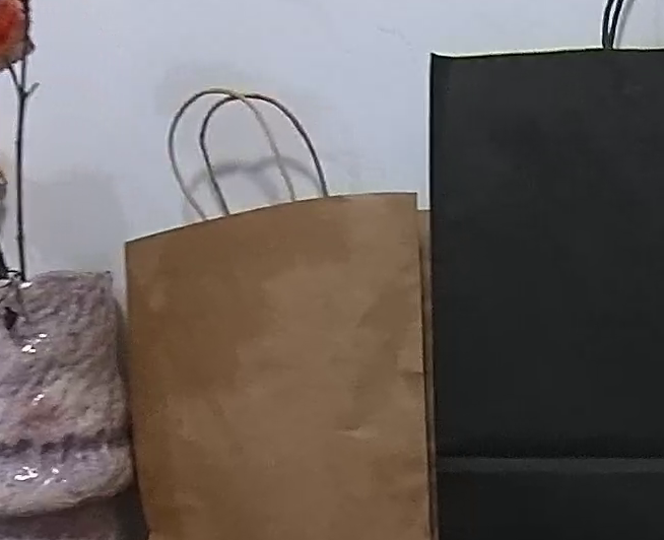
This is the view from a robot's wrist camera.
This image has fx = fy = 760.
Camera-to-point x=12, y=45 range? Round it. Roughly 33 cm
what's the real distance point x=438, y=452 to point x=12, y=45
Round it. Roughly 29 cm
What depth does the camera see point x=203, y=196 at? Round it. Roughly 52 cm
